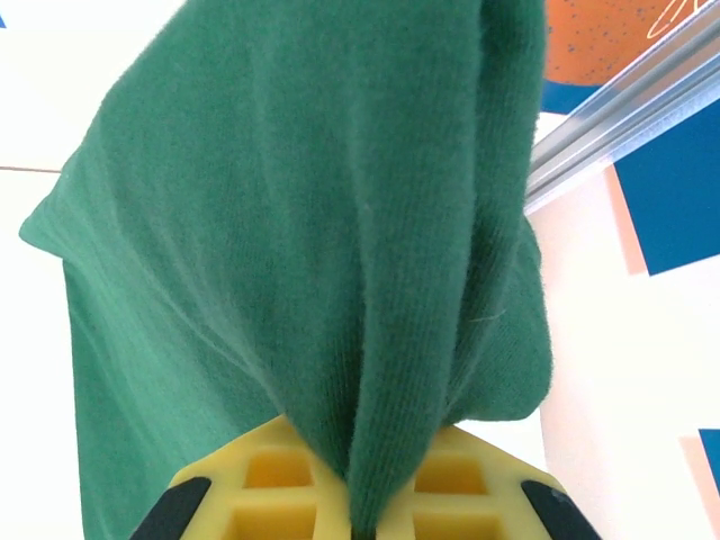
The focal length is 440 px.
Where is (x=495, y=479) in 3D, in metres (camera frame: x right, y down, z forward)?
(0.020, 0.030, 0.063)

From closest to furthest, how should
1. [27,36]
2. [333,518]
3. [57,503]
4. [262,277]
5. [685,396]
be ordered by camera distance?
[333,518], [262,277], [27,36], [57,503], [685,396]

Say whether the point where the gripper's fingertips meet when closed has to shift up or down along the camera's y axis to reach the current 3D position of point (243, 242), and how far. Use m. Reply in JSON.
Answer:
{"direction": "up", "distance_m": 0.039}

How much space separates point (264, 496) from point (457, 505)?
0.084 feet

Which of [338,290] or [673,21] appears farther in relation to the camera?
[673,21]

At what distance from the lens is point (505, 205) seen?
6.2 cm

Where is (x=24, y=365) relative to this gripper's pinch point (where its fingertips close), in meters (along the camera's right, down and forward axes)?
(-0.219, 0.028, 0.191)

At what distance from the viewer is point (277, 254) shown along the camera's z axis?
77 mm

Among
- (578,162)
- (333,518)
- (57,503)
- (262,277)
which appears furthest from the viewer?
(578,162)

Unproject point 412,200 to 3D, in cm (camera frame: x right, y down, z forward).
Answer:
(0.7, -0.9, 5.6)

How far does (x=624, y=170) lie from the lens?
1.173 ft

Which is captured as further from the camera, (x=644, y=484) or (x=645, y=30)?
(x=644, y=484)

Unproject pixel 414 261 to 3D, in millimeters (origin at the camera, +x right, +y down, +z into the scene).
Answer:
(7, -1, 57)

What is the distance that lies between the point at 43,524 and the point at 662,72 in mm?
496

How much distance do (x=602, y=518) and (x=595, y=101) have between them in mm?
340

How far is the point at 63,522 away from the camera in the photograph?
0.27 meters

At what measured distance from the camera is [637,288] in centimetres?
34.6

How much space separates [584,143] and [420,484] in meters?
0.38

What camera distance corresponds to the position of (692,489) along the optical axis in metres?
0.31

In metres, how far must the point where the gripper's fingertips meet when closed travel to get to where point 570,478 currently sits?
0.39

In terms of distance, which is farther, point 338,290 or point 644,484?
point 644,484

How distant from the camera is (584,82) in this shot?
32.4cm

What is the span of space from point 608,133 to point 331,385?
0.37 metres

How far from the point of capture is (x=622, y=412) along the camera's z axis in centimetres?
35.5

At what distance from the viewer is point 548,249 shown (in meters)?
0.43

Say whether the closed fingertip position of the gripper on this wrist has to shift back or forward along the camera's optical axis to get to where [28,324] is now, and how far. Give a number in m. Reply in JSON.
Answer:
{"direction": "forward", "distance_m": 0.199}

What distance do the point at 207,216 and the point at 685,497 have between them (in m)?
0.38
